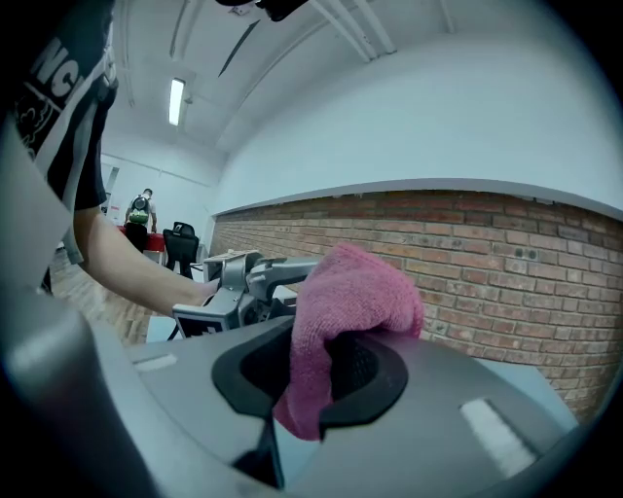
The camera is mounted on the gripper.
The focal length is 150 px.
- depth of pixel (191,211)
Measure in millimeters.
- Approximately 2751 millimeters.
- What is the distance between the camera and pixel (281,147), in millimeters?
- Maybe 1262 millimeters.
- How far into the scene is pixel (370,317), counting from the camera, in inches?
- It's about 2.8 inches away.
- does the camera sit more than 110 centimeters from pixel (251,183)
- yes
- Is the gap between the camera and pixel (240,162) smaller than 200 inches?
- yes
